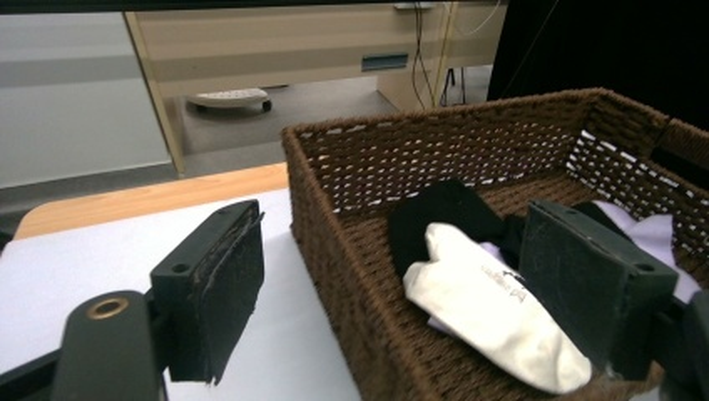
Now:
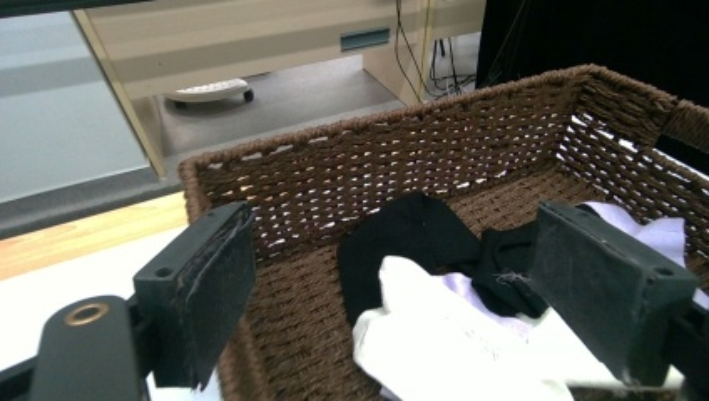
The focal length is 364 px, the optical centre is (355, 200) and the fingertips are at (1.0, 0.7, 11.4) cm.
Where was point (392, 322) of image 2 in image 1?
[439, 270]
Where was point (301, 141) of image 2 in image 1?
[372, 123]
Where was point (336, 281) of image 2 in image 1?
[385, 244]
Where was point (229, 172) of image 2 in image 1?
[315, 142]
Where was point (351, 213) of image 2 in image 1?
[395, 193]
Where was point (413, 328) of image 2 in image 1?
[457, 274]
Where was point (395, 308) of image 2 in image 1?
[441, 259]
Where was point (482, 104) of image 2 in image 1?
[512, 111]
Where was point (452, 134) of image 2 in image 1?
[485, 134]
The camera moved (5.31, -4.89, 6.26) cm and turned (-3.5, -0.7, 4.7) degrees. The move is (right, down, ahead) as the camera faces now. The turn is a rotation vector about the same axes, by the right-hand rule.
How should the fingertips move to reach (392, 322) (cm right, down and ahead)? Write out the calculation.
Match in image 1: (439, 270)
Lens distortion: small
With the camera's turn undone = (439, 270) rotated by (3.5, 0.7, -4.7) degrees = (447, 240)
Shift in y = 240 - 322 = -82 px
Pixels from centre = 240 - 200 = 40 px
Depth = (focal length · move down - pixels from centre · move ahead) / shift = (364 · (-4.89) - 40 · 6.26) / (-82) = (-1779.96 - 250.4) / (-82) = -2030.36 / (-82) = 24.8 cm
Right of the camera = (x - centre x) · depth / focal length = (392 - 355) · 24.8 / 364 = 2.5 cm
Down from the camera = (y - centre y) · depth / focal length = (322 - 200) · 24.8 / 364 = 8.3 cm
Offset = (right, down, depth) - fingertips = (2.5, 8.3, 24.8) - (1.0, 0.7, 11.4) = (1.5, 7.6, 13.4) cm
Between the fingers? no
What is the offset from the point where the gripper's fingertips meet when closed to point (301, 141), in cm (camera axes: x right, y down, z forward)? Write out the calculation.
Match in image 1: (372, 123)
Lens distortion: small
With the camera's turn undone = (372, 123) rotated by (3.5, 0.7, -4.7) degrees = (369, 98)
Shift in x = 369 - 301 = 68 px
Pixels from centre = 369 - 355 = 14 px
Depth = (focal length · move right - pixels from centre · move ahead) / shift = (364 · 5.31 - 14 · 6.26) / 68 = (1932.84 - 87.64) / 68 = 1845.2 / 68 = 27.1 cm
Right of the camera = (x - centre x) · depth / focal length = (301 - 355) · 27.1 / 364 = -4.0 cm
Down from the camera = (y - centre y) · depth / focal length = (141 - 200) · 27.1 / 364 = -4.4 cm
Offset = (right, down, depth) - fingertips = (-4.0, -4.4, 27.1) - (1.0, 0.7, 11.4) = (-5.0, -5.1, 15.7) cm
Between the fingers? no
